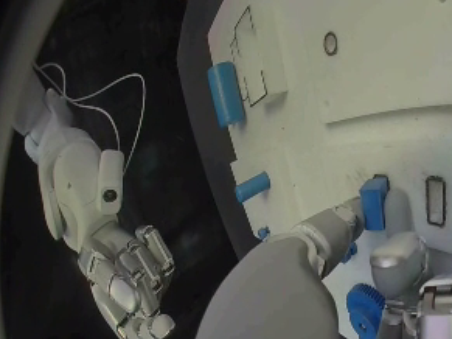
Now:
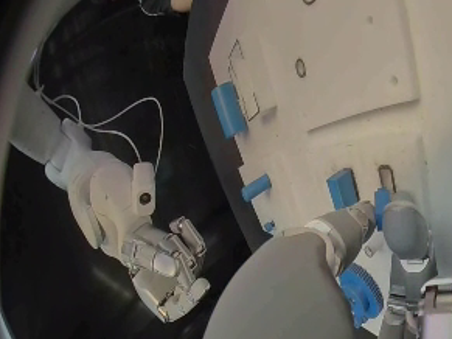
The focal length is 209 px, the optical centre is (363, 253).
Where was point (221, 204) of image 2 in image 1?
[206, 203]
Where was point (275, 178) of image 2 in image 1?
[276, 177]
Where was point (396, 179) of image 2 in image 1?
[449, 195]
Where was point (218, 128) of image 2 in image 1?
[210, 118]
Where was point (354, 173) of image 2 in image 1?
[391, 182]
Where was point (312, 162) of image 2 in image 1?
[330, 163]
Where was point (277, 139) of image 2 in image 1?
[283, 132]
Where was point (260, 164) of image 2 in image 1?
[257, 160]
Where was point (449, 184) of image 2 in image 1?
out of view
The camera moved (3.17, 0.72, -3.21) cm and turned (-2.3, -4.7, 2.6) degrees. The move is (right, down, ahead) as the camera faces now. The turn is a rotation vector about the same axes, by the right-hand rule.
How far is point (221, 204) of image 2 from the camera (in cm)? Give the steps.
In image 1: (206, 203)
Lens distortion: too large to triangulate
Depth ≈ 97.3 cm
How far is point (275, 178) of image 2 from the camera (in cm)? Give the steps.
In image 1: (276, 177)
Lens distortion: too large to triangulate
Depth ≈ 23.8 cm
